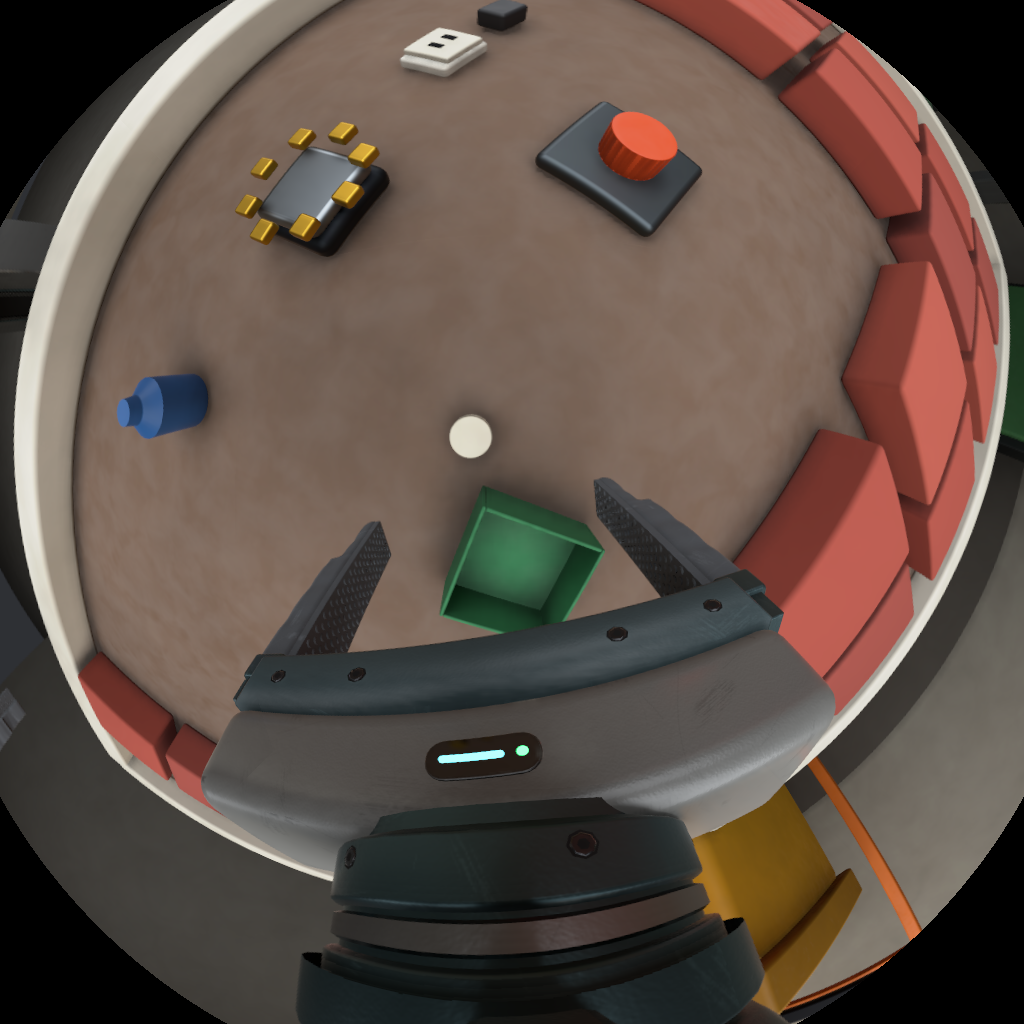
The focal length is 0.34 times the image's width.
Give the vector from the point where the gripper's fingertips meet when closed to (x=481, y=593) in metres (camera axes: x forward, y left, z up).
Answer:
(0.115, 0.015, -0.072)

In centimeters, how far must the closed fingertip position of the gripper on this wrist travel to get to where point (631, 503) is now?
8.5

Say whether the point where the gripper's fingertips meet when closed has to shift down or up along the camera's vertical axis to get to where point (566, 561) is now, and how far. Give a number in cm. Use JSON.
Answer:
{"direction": "down", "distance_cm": 4.2}

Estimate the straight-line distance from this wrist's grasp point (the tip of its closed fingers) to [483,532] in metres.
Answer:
0.098

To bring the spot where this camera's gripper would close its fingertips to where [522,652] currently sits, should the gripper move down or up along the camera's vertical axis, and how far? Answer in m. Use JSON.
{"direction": "down", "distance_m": 0.026}

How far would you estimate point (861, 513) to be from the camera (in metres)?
0.226

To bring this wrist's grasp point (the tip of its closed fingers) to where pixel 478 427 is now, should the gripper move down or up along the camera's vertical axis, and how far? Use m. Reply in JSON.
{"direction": "up", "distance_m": 0.067}

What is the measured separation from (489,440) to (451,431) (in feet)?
0.096

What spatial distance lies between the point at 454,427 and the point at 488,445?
0.095 ft

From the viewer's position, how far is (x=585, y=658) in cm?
6.5

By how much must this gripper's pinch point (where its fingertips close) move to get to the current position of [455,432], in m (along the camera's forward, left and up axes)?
(0.049, 0.029, 0.063)

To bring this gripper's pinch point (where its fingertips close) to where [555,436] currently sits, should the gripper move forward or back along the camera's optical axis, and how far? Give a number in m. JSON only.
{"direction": "forward", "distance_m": 0.076}

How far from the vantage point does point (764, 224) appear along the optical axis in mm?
214

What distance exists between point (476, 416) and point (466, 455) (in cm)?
3.1

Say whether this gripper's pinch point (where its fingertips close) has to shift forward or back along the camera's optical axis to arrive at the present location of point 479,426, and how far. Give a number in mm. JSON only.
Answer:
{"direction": "forward", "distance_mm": 49}

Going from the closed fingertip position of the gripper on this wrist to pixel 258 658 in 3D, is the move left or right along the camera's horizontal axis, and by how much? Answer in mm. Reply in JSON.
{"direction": "left", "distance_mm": 70}

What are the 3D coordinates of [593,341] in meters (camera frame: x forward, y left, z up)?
(0.258, -0.066, 0.138)

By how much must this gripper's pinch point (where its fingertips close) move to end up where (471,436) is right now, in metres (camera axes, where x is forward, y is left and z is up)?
(0.051, 0.017, 0.060)

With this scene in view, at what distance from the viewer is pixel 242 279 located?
0.674 feet

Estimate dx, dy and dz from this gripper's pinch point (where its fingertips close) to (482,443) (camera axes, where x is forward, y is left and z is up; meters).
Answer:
(0.054, 0.009, 0.055)
